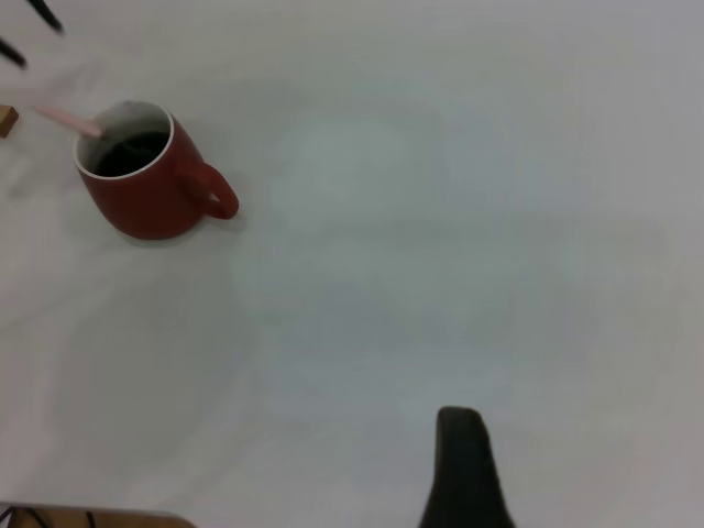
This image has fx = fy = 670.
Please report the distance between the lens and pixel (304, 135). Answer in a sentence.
It's roughly 609 mm from the lens.
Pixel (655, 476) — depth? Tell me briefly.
441 mm from the camera.
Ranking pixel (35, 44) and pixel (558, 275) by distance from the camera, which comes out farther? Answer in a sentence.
I'd go with pixel (35, 44).
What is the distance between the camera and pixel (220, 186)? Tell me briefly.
Somewhere near 526 mm.
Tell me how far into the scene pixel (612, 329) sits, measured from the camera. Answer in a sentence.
I'd estimate 493 mm.
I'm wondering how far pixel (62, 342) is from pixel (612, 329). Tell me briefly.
About 420 mm apart.
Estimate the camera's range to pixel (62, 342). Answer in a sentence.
That's 531 mm.
